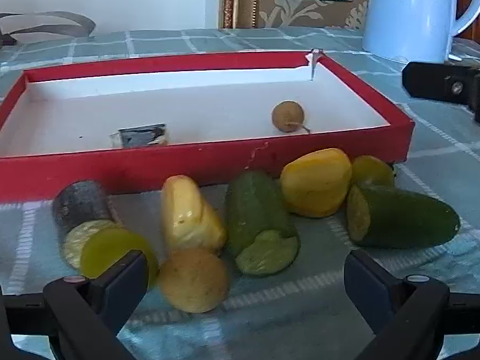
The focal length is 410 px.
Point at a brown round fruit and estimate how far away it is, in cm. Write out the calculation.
Position in the image: (195, 279)
Endpoints: (170, 256), (218, 304)
Span in the image = sqrt((218 - 170)^2 + (304 - 256)^2) = 68 px
Real span: about 2.9 cm
Depth = focal length * real span / span in the image = 410 * 2.9 / 68 = 17.5 cm
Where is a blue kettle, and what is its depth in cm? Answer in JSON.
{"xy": [410, 23], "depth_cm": 58.8}
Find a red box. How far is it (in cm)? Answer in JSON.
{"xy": [340, 109], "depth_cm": 38.9}
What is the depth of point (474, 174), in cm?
30.4
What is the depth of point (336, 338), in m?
0.17
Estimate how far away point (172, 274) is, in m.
0.17
